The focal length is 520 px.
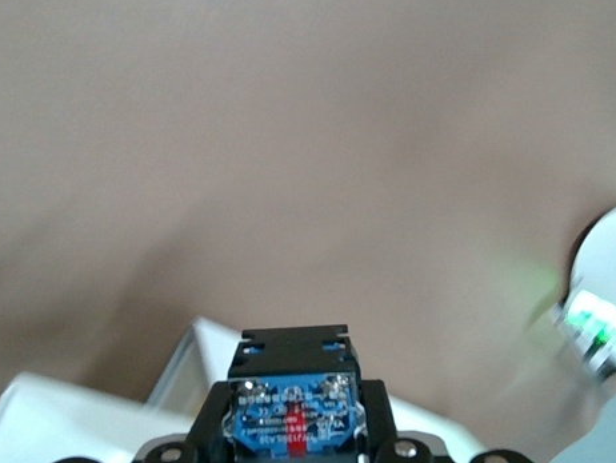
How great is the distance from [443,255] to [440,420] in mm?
206

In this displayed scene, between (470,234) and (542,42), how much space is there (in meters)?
0.215

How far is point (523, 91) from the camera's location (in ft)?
1.741

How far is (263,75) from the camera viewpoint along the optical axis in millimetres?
445

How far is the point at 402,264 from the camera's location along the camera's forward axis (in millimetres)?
540

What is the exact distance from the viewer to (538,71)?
1.739ft

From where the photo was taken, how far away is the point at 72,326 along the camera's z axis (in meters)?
0.453

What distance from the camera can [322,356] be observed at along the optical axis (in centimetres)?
13.7

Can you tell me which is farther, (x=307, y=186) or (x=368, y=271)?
(x=368, y=271)

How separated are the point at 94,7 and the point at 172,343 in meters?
0.291

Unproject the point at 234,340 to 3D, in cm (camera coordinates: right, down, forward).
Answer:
(-6.6, 9.8, 47.1)

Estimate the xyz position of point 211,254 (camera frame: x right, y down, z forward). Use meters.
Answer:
(-0.087, 0.020, 0.473)

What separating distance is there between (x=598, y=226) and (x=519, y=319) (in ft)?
0.474

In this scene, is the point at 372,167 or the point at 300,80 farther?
the point at 372,167

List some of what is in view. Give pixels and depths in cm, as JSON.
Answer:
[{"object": "red button", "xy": [292, 424], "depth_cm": 12.5}]

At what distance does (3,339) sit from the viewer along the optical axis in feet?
1.436

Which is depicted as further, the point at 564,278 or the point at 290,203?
the point at 564,278

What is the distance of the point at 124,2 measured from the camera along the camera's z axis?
398 mm
